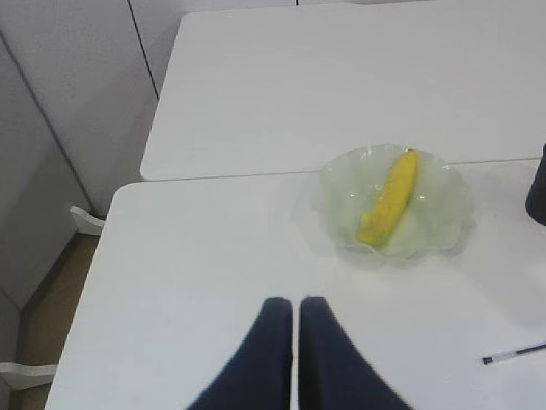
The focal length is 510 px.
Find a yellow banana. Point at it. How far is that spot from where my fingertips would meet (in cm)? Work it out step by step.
Where the fingertips would meet: at (295, 334), depth ≈ 12.0 cm
Yellow banana: at (378, 222), depth ≈ 67.1 cm
Ahead = object depth - fingertip depth = 67.1 - 12.0 = 55.1 cm
Right of the fingertips ≈ 12.0 cm
Down from the fingertips ≈ -0.2 cm
Straight-line distance = √(ahead² + right² + down²) = √(55.1² + 12.0² + (-0.2)²) = 56.4 cm
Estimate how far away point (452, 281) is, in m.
0.66
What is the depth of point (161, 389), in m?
0.59
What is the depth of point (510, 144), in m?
0.83
